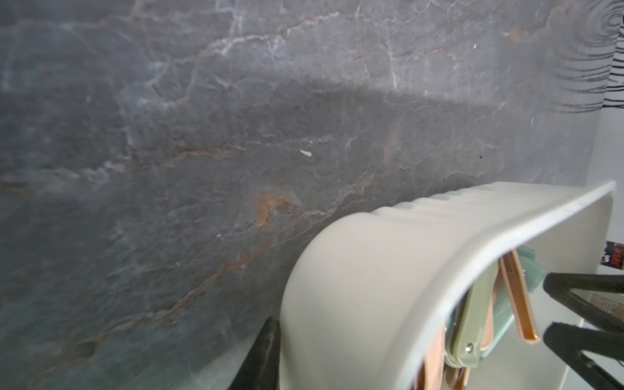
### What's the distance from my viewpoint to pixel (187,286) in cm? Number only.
8.3

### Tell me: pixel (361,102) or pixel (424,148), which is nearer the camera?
pixel (361,102)

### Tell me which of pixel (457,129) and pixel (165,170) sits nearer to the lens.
pixel (165,170)

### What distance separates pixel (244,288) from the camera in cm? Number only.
9.6

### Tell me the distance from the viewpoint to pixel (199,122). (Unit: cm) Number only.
7.7

